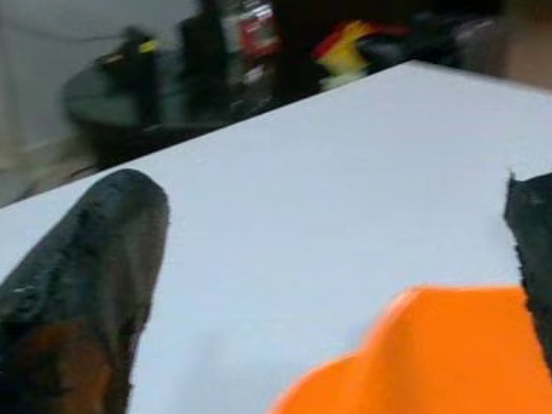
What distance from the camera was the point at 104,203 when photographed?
0.268ft

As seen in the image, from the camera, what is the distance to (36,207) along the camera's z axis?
1.576ft

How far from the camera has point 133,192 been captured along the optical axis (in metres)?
0.09

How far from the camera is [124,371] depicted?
81 millimetres

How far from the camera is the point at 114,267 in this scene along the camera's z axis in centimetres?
7.9

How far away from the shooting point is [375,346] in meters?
0.20

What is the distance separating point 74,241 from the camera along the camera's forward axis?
2.92 inches

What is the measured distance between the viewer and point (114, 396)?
0.08 m

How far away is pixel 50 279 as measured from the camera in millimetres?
69
